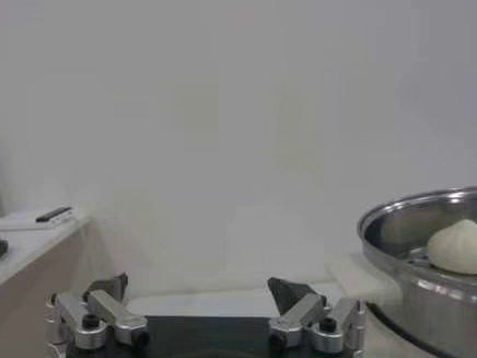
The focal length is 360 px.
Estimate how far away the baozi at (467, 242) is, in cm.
41.2
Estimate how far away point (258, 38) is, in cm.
66.9
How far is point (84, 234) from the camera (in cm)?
81.1
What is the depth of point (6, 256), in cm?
60.2
